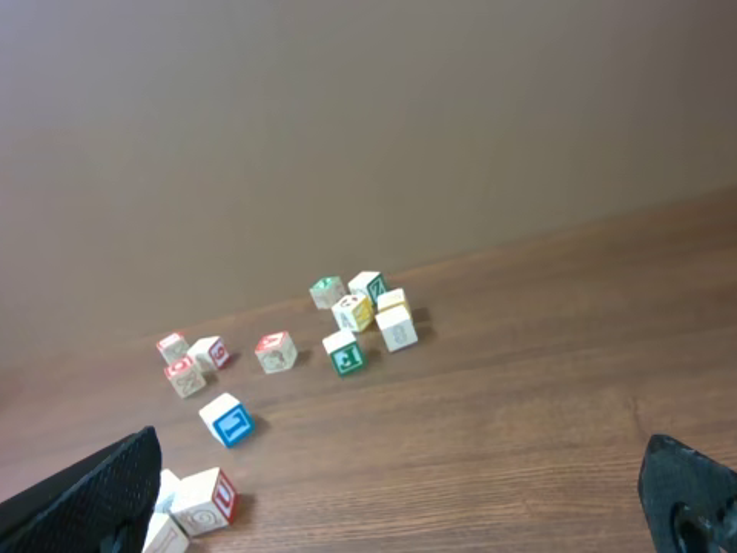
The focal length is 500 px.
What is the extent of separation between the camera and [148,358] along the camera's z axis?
685mm

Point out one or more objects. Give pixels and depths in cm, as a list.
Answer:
- blue-edged cube [228,418]: 43.7 cm
- plain wall [406,123]: 55.9 cm

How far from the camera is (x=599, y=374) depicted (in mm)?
354

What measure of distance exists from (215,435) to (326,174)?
1.037ft

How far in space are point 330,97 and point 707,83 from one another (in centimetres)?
39.7

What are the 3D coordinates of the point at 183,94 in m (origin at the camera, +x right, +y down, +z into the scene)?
(-0.212, -0.210, 0.585)

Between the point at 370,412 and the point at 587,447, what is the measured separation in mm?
174

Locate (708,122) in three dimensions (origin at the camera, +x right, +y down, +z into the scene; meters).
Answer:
(0.362, -0.164, 0.503)

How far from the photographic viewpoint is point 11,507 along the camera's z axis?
0.07 metres

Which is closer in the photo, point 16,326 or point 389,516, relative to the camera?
point 389,516

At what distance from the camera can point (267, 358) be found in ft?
1.72

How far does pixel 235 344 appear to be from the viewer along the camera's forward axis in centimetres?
62.4

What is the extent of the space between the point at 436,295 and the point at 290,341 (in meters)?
0.17

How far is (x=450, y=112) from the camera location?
54.5 centimetres

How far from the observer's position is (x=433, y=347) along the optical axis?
1.514 ft

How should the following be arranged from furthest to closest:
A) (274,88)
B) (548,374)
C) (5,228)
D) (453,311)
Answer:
(5,228), (274,88), (453,311), (548,374)

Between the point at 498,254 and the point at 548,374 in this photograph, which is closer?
the point at 548,374

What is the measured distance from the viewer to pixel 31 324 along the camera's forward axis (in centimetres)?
79.0
